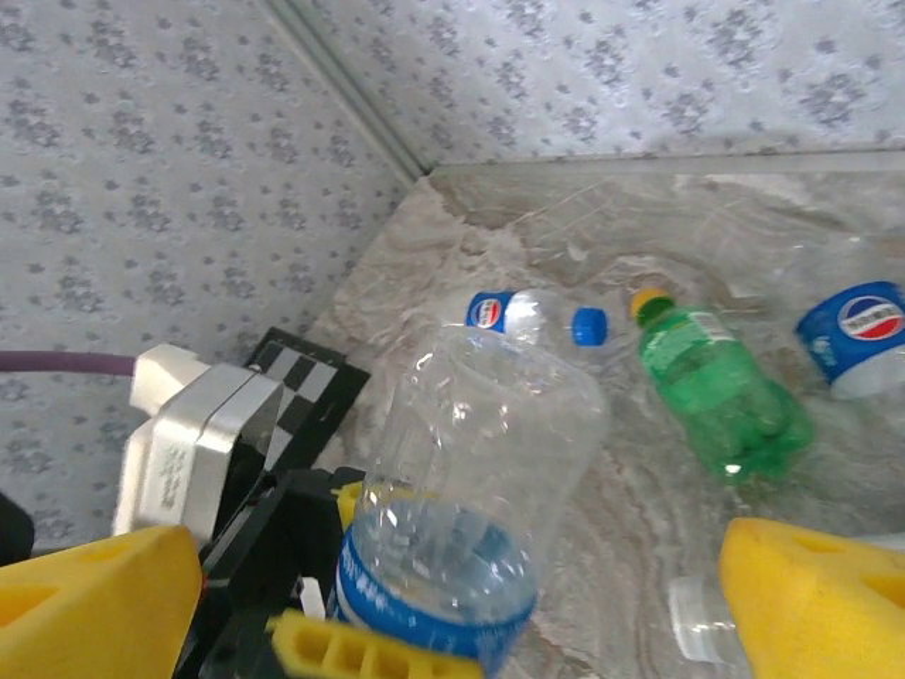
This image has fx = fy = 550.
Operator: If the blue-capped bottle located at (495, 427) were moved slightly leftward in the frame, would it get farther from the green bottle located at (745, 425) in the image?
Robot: Yes
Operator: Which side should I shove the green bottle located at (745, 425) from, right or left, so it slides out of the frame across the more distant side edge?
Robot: Right
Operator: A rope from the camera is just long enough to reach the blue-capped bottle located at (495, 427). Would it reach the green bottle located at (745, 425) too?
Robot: No
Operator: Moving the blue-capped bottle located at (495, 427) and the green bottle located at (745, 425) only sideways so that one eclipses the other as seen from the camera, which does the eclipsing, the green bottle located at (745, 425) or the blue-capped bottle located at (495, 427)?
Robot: The blue-capped bottle
